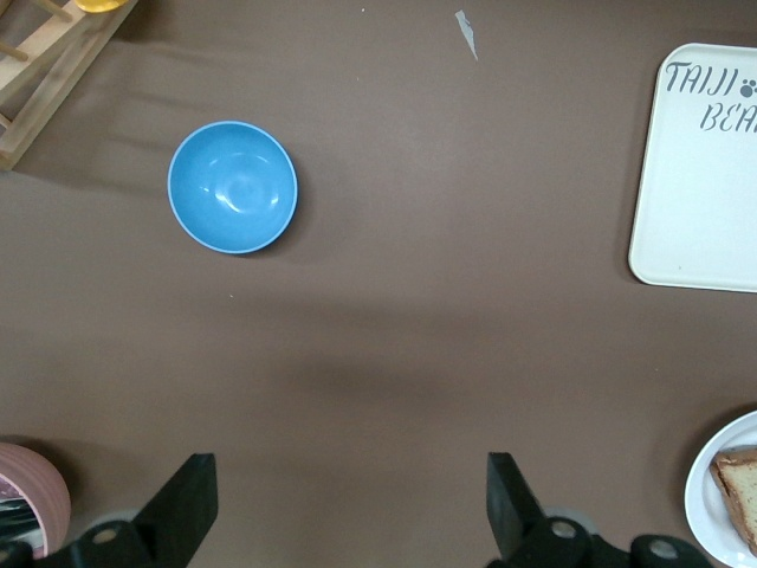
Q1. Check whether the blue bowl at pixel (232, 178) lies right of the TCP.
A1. no

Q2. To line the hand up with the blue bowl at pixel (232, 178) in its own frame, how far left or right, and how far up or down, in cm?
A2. left 15.6 cm, up 15.4 cm

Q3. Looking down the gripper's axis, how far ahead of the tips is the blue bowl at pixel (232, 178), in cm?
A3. ~35.5 cm

